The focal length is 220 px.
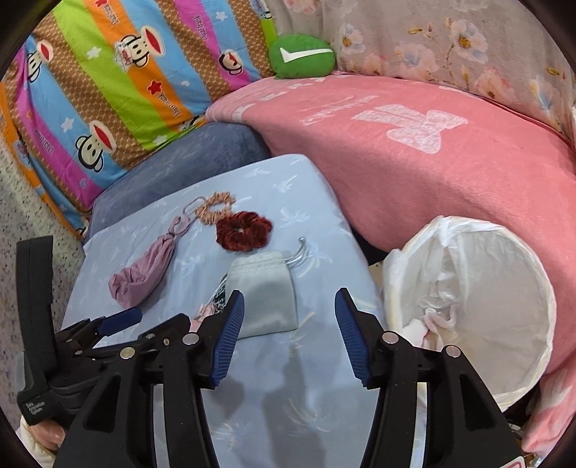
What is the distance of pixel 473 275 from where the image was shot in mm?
266

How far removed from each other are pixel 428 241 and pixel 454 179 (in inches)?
4.73

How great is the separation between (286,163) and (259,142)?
36.6 centimetres

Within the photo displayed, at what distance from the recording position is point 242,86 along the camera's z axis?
0.913 m

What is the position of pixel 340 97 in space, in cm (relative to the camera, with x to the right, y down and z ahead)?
(15.3, -43.3, 55.5)

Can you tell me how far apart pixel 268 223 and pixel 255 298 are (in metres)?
0.122

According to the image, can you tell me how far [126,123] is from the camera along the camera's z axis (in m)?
0.644

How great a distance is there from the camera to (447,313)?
0.338 metres

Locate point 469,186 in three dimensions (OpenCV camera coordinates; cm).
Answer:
(25.9, -8.0, 23.7)

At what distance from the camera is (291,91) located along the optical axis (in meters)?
0.717

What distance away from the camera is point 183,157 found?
0.679 meters

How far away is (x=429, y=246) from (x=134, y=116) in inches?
41.92

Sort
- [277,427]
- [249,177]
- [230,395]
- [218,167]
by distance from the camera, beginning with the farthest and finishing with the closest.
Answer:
[218,167], [249,177], [230,395], [277,427]

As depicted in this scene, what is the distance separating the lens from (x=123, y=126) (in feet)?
2.112

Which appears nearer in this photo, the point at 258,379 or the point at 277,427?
the point at 277,427

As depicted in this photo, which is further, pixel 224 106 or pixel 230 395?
pixel 224 106

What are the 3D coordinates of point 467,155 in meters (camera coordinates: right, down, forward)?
(0.312, -0.152, 0.276)

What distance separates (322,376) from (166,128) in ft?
3.497

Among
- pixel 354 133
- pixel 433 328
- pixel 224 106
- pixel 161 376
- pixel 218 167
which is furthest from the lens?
pixel 224 106

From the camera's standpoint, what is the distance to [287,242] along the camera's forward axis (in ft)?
0.973

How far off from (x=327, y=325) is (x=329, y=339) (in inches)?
0.59

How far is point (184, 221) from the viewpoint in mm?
384

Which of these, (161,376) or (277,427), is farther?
(277,427)
